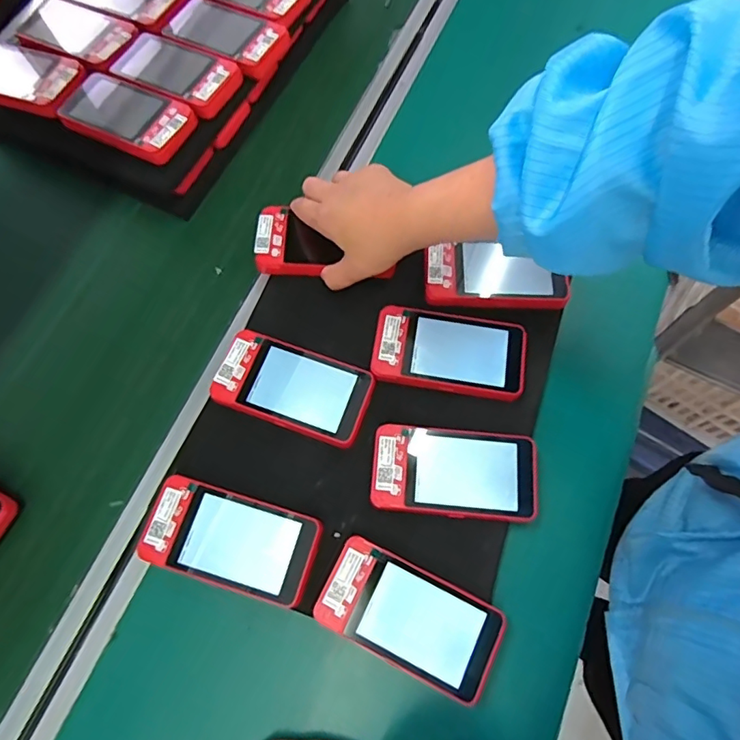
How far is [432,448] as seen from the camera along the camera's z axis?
438mm

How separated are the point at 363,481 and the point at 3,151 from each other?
0.509m

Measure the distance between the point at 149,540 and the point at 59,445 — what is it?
0.457ft

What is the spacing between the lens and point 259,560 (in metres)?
0.412

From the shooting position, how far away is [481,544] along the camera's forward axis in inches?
15.24

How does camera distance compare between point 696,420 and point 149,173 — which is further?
point 696,420

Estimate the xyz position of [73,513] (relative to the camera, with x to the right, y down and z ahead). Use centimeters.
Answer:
(-24.1, 11.7, 43.1)

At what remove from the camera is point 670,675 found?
0.340m

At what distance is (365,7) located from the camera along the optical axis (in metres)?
0.603

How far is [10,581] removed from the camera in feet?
1.313

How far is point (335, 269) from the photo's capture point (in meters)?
0.426

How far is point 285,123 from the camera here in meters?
0.563

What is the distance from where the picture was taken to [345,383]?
41.6 cm

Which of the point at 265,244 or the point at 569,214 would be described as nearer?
the point at 569,214

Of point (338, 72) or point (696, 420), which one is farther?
point (696, 420)

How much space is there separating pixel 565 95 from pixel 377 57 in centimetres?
41.6

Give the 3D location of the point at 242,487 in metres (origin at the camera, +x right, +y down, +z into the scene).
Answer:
(-0.098, 0.091, 0.408)

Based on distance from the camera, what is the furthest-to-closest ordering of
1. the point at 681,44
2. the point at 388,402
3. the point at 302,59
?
1. the point at 302,59
2. the point at 388,402
3. the point at 681,44

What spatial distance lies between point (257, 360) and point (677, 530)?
13.71 inches

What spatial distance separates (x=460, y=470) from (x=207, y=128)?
1.271ft

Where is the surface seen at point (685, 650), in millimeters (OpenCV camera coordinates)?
(197, 176, 332)

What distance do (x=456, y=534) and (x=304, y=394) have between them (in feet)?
0.510

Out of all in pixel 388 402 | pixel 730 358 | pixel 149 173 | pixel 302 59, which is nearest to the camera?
pixel 388 402
